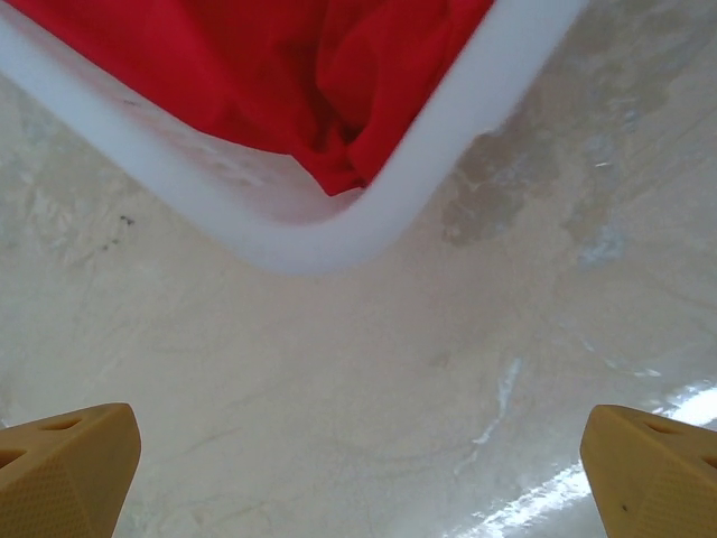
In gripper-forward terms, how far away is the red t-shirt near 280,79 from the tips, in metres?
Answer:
0.095 metres
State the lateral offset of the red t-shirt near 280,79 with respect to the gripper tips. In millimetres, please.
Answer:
28 millimetres to the left
